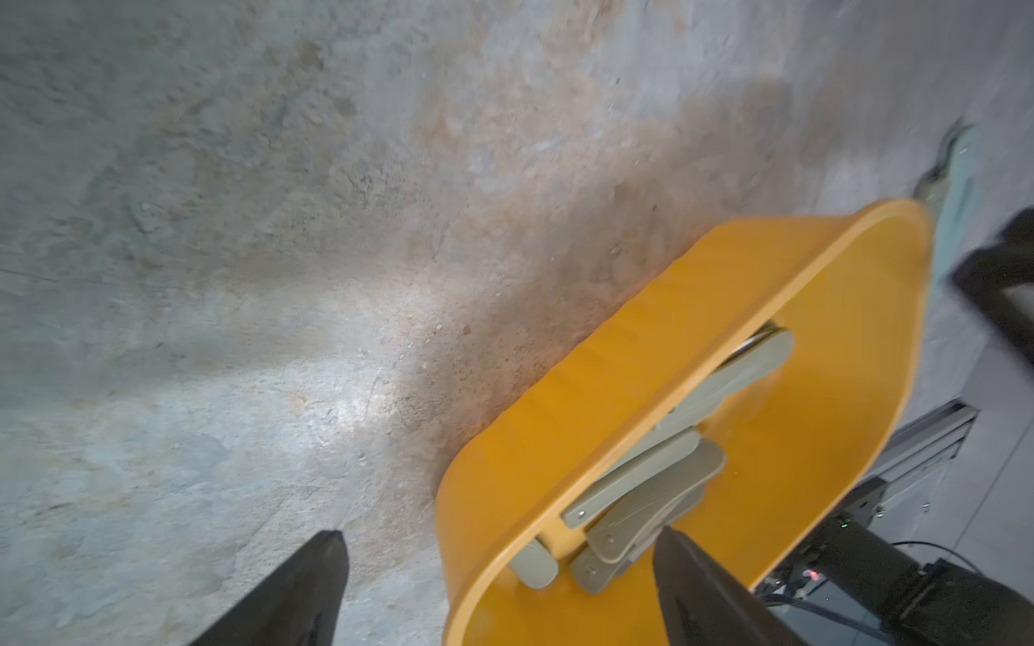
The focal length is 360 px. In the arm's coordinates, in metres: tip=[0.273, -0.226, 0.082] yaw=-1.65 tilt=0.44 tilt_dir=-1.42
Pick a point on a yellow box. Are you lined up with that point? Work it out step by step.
Yellow box: pixel (559, 437)
Where the gripper would land: (435, 406)
Error right in the picture ≈ 0.037 m
Error up in the picture ≈ 0.001 m
Picture right, in the arm's axes = (cos(yaw), sin(yaw)) = (cos(-1.65), sin(-1.65)) = (-0.079, -0.997)
Picture up, in the arm's axes = (-sin(yaw), cos(yaw)) = (0.997, -0.079)
Move = error right * picture right + error up * picture up = 0.037 * (-0.079, -0.997) + 0.001 * (0.997, -0.079) = (-0.002, -0.037) m
New position = tip + move = (0.273, -0.226) + (-0.002, -0.037) = (0.271, -0.263) m
Distance to move = sqrt((-0.002)^2 + (-0.037)^2) = 0.037 m
Lined up (within 0.02 m)? 0.037 >= 0.02, so no
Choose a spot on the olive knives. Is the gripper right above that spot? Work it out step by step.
Olive knives: pixel (639, 475)
Where the gripper would land: (435, 406)
Error right in the picture ≈ 0.107 m
Error up in the picture ≈ -0.060 m
Picture right, in the arm's axes = (cos(yaw), sin(yaw)) = (cos(-1.65), sin(-1.65)) = (-0.079, -0.997)
Picture up, in the arm's axes = (-sin(yaw), cos(yaw)) = (0.997, -0.079)
Move = error right * picture right + error up * picture up = 0.107 * (-0.079, -0.997) + (-0.060) * (0.997, -0.079) = (-0.068, -0.102) m
New position = tip + move = (0.273, -0.226) + (-0.068, -0.102) = (0.205, -0.328) m
Distance to move = sqrt((-0.068)^2 + (-0.102)^2) = 0.123 m
Lined up (within 0.02 m)? 0.123 >= 0.02, so no
